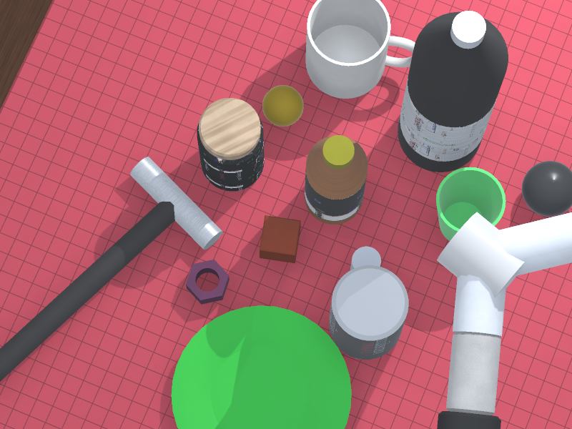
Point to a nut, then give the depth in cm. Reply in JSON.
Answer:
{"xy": [205, 269], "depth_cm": 188.3}

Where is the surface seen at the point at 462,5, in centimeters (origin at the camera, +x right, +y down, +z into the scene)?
(18.7, -22.2, 197.4)

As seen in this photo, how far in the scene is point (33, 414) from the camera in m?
1.86

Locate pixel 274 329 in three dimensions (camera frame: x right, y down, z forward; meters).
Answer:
(-0.012, 0.116, 1.873)

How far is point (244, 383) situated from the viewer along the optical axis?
186.6 cm

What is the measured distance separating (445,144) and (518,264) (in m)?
0.20

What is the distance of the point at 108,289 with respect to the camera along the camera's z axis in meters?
1.89

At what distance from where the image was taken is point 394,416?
6.108 feet

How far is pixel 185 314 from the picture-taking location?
1.89 m

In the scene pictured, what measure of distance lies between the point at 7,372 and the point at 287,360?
0.918ft

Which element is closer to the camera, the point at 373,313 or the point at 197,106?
the point at 373,313

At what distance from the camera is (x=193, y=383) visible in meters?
1.86

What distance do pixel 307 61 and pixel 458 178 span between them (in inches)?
8.10

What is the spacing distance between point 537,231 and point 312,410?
321mm

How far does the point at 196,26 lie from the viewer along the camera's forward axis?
1967mm

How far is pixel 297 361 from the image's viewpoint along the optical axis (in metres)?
1.87

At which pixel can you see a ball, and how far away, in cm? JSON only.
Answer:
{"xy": [282, 105], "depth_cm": 190.1}

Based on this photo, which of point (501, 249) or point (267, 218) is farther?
point (267, 218)
